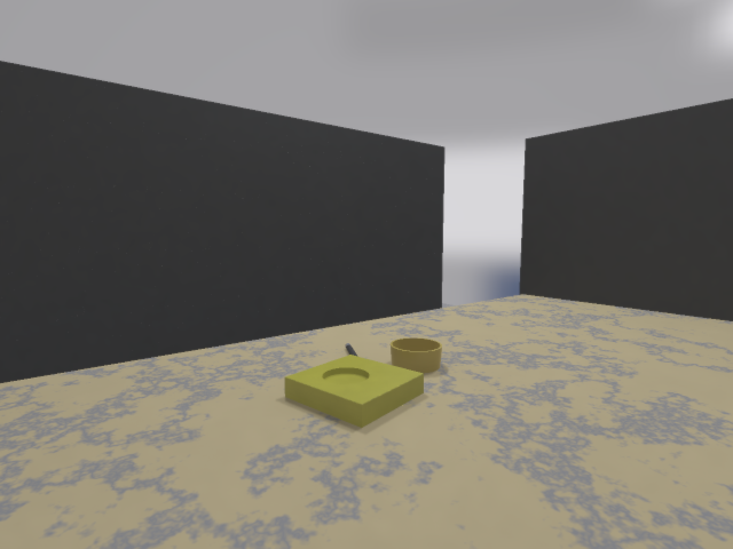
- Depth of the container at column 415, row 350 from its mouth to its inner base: 2.2 cm
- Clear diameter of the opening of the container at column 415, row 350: 6.5 cm
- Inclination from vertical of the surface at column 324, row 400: 0°
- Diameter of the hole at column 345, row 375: 5.2 cm
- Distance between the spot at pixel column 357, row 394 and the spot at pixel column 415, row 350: 20.2 cm
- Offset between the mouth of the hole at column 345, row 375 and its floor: 0.7 cm
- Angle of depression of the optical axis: 6°
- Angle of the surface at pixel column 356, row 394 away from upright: 90°
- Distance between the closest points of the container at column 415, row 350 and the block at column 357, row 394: 4.1 cm
